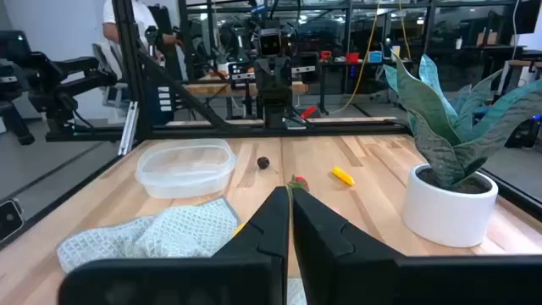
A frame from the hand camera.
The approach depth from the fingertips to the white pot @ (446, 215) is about 19cm.
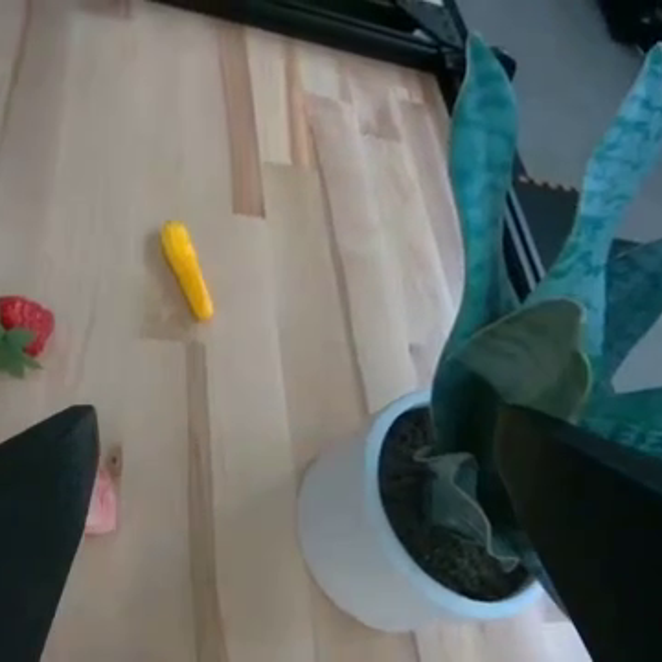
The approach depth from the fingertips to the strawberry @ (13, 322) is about 16cm.
